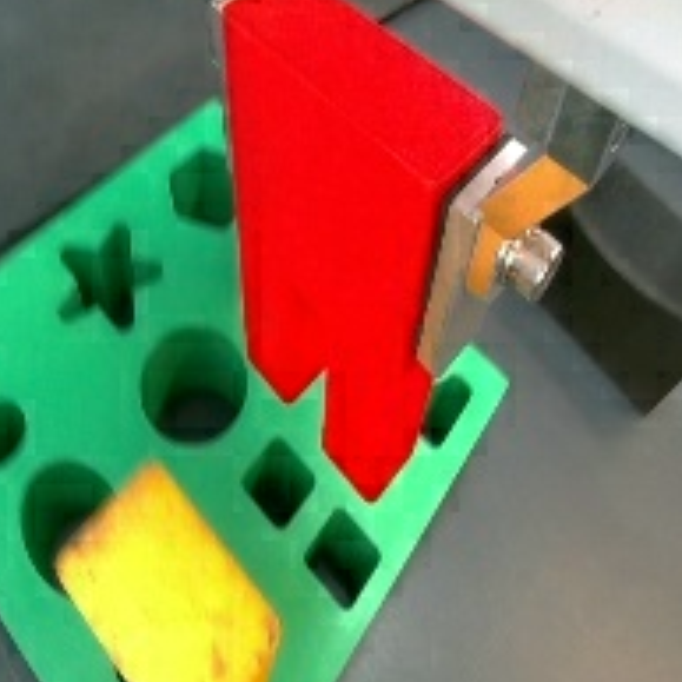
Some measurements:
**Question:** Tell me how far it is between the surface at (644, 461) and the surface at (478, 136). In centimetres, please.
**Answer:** 31.2

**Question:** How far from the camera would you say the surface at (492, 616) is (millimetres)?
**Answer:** 300

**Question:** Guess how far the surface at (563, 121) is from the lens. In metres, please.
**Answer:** 0.093

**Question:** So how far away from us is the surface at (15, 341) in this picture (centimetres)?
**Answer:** 26.3

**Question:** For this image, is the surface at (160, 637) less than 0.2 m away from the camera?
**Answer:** yes

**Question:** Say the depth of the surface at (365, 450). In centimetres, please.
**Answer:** 17.0

